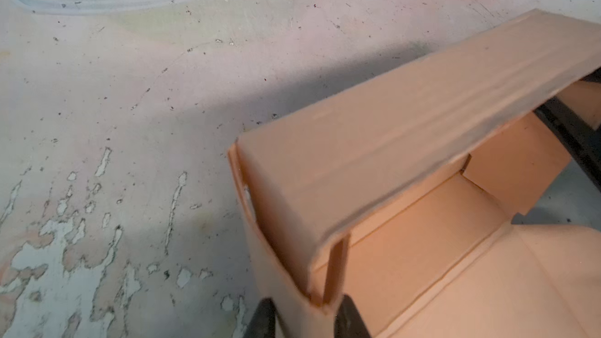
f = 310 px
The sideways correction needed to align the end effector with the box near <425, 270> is 70 millimetres right.
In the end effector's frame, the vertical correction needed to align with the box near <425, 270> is 54 millimetres down.
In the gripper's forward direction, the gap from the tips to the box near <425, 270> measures 59 millimetres.
